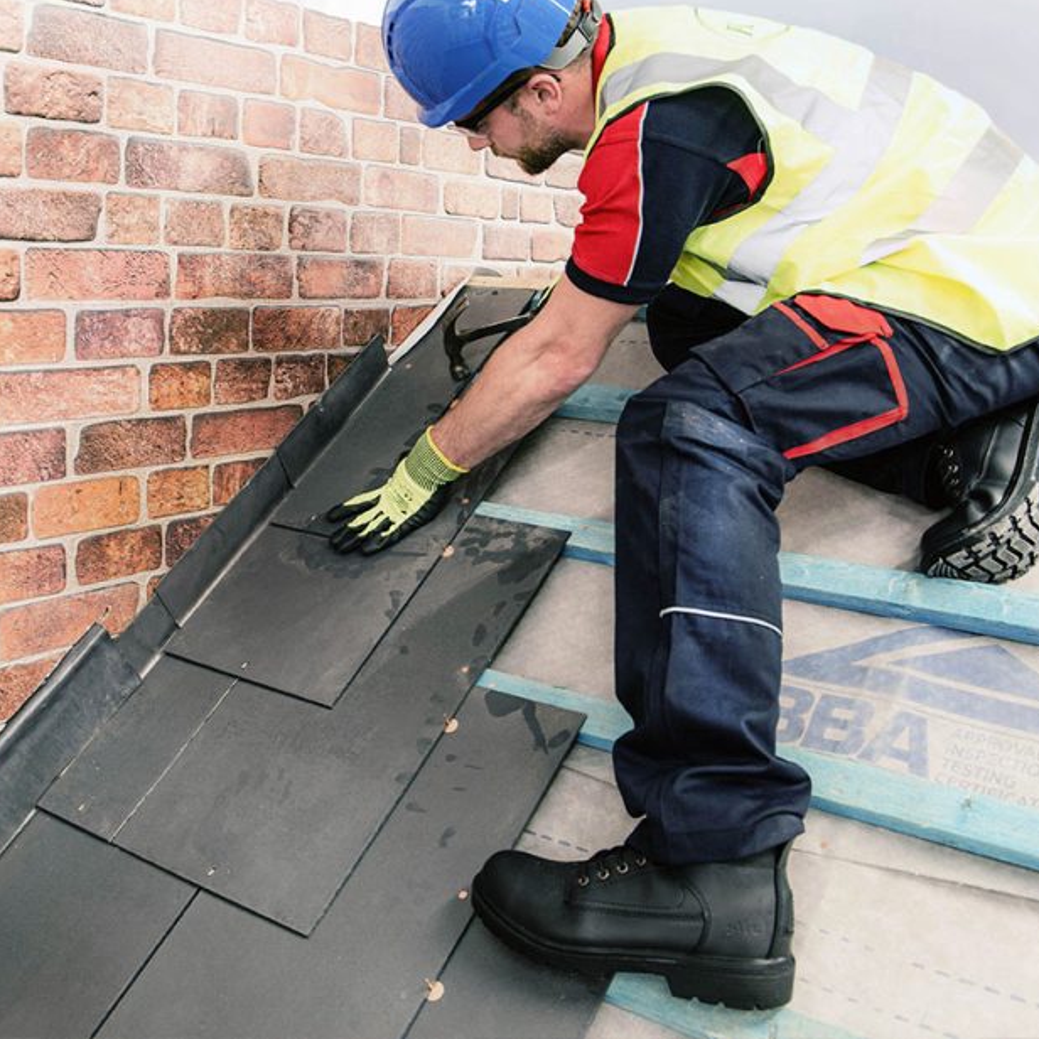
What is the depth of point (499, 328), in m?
2.322
